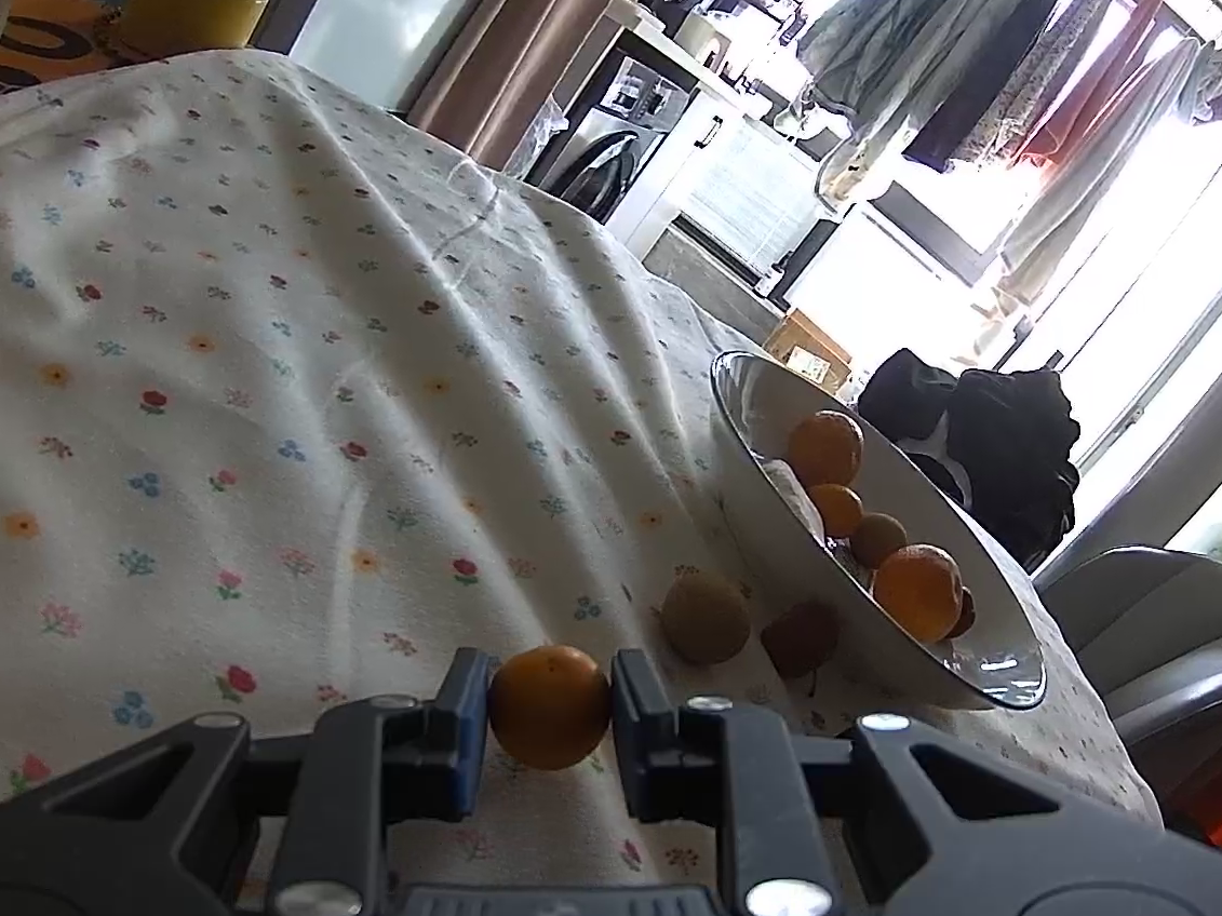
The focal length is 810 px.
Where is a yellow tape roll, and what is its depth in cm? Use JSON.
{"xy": [183, 7], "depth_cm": 34.2}
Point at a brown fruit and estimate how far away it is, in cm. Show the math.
Location: (705, 616)
Edges: (685, 574), (723, 661)
Apparent span = √((723 - 685)² + (661 - 574)²) = 95 px
True span ≈ 2.7 cm
Distance from the camera = focal length · true span / apparent span = 810 · 2.7 / 95 = 23.0 cm
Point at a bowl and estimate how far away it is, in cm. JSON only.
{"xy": [993, 664], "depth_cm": 31.6}
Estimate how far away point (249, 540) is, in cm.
16.5
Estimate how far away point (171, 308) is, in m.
0.20
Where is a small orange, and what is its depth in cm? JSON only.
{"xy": [915, 582], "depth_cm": 29.5}
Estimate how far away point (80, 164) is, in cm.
21.6
